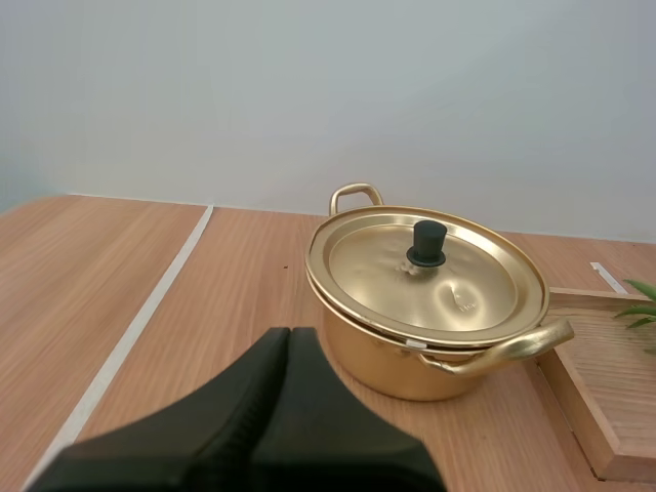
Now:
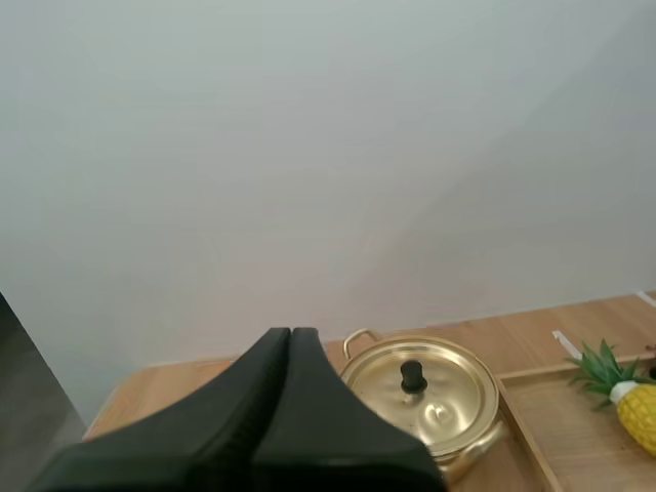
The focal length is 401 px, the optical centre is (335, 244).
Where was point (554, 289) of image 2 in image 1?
[601, 216]
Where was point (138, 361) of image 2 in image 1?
[59, 184]
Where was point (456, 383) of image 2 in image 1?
[487, 270]
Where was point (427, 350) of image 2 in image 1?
[447, 228]
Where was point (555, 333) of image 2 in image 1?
[593, 264]
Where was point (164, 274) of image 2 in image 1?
[106, 61]
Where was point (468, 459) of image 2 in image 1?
[503, 358]
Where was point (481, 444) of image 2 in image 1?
[530, 339]
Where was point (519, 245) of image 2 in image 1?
[583, 143]
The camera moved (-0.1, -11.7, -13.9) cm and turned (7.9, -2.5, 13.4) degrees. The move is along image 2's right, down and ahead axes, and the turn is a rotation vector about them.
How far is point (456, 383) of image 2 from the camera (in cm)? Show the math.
In image 1: (487, 270)
Lens distortion: small
Without the rotation = (487, 270) rotated by (-7.9, 2.5, -13.4) degrees = (518, 287)
Disparity in y = 287 - 383 = -96 px
Pixels from centre = 287 - 244 = 43 px
Depth = (focal length × move down - pixels from centre × move ahead) / disparity = (401 × (-11.7) - 43 × (-13.9)) / (-96) = (-4691.7 - (-597.7)) / (-96) = -4094 / (-96) = 42.6 cm
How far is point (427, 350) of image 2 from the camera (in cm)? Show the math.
In image 1: (447, 228)
Lens distortion: small
Without the rotation = (447, 228) rotated by (-7.9, 2.5, -13.4) degrees = (466, 255)
Disparity in y = 255 - 350 = -95 px
Pixels from centre = 255 - 244 = 11 px
Depth = (focal length × move down - pixels from centre × move ahead) / disparity = (401 × (-11.7) - 11 × (-13.9)) / (-95) = (-4691.7 - (-152.9)) / (-95) = -4538.8 / (-95) = 47.8 cm
